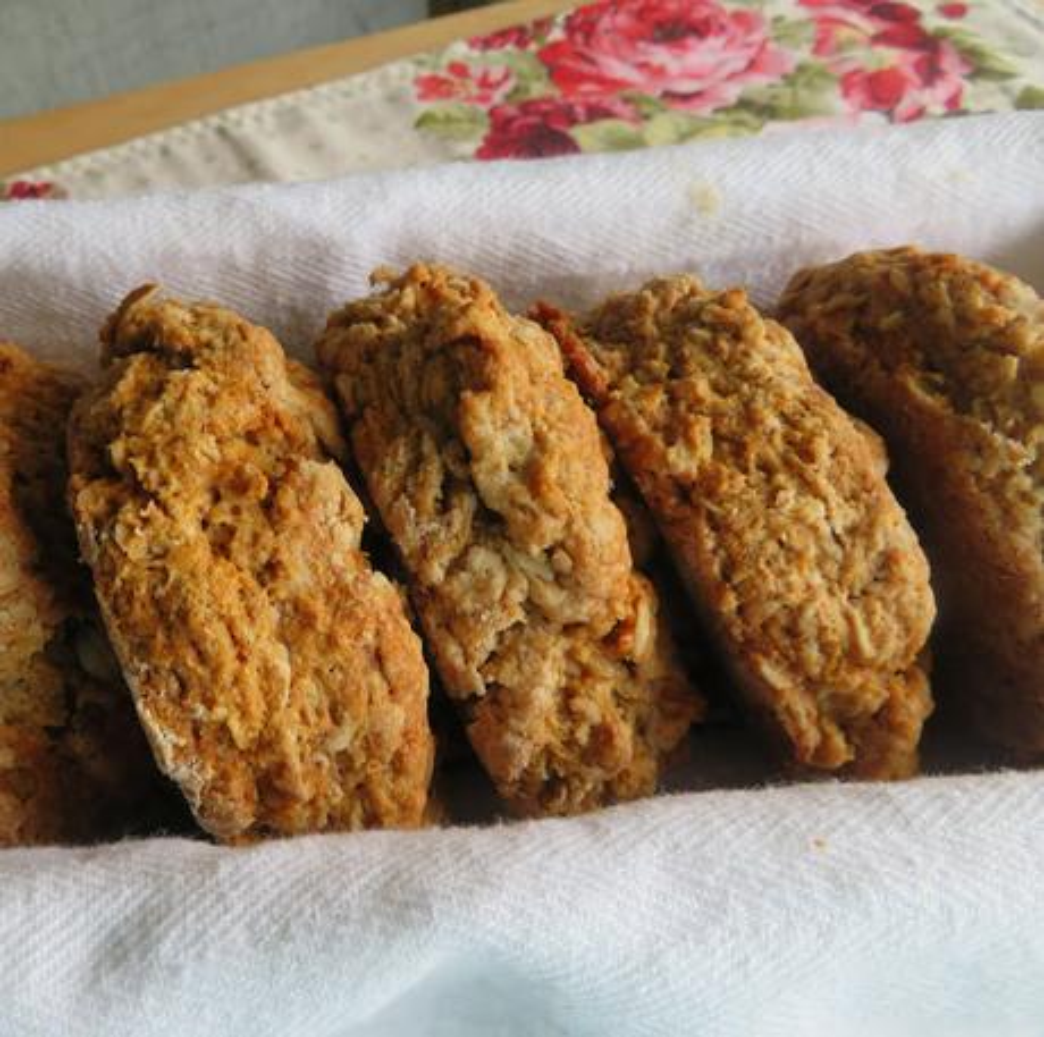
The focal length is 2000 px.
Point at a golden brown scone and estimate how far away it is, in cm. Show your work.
Location: (246, 582)
Edges: (137, 291), (337, 827)
Apparent span = sqrt((337 - 137)**2 + (827 - 291)**2) = 572 px
Real span ~ 6.8 cm
Distance from the camera = focal length * real span / apparent span = 2000 * 6.8 / 572 = 23.8 cm
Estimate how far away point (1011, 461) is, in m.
0.26
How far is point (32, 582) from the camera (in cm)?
24.6
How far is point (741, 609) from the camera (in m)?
0.25
